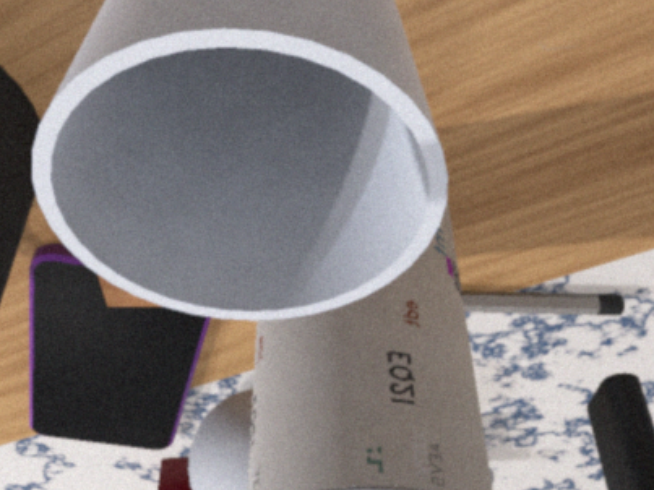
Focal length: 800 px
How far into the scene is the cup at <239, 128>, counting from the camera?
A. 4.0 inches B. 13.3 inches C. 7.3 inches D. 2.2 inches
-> C
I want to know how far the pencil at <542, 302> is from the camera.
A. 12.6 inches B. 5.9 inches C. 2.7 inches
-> A
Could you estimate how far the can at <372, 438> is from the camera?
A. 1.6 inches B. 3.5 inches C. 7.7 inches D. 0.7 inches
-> C
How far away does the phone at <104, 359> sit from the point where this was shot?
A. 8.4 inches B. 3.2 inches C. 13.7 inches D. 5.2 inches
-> C
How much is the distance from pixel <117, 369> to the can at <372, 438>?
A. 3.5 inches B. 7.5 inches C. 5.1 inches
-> B
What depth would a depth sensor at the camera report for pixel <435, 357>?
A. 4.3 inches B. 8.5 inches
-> B
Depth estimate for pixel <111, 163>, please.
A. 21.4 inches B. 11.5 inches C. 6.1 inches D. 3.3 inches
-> C
